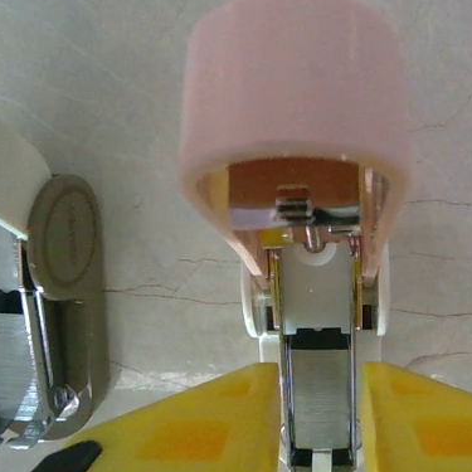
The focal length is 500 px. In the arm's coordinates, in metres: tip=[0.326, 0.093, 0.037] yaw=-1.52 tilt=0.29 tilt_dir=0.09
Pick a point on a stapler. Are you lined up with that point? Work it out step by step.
Stapler: at (23, 220)
Spot straight below the gripper: (318, 369)
Gap right in the picture ≈ -0.052 m
Gap up in the picture ≈ 0.033 m
Picture right, in the arm's axes = (cos(yaw), sin(yaw)) = (cos(-1.52), sin(-1.52)) = (0.051, -0.999)
Picture up, in the arm's axes = (-sin(yaw), cos(yaw)) = (0.999, 0.051)
Move = gap right * picture right + gap up * picture up = -0.052 * (0.051, -0.999) + 0.033 * (0.999, 0.051) = (0.030, 0.054) m
New position = tip + move = (0.326, 0.093) + (0.030, 0.054) = (0.356, 0.147) m
Distance to move = sqrt(0.030^2 + 0.054^2) = 0.062 m
Lined up (within 0.02 m)? 0.062 >= 0.02, so no
